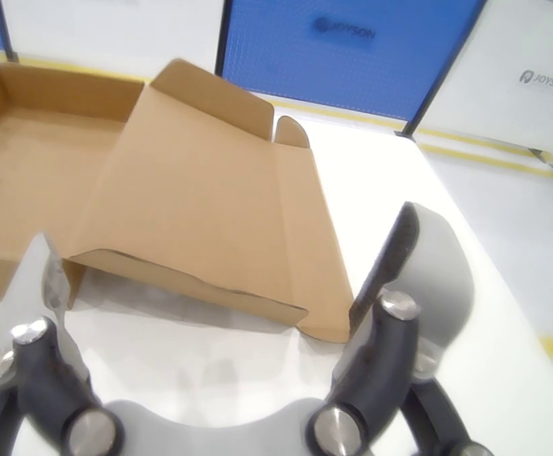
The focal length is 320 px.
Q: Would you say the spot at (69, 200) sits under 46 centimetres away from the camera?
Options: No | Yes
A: Yes
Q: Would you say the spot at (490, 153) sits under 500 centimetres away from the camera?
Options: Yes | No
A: Yes
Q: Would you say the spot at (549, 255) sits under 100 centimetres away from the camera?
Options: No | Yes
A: No
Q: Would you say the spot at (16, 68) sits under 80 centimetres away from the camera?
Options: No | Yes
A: Yes
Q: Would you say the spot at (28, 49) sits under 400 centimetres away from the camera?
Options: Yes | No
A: Yes
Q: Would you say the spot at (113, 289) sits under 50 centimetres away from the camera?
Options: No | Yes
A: Yes
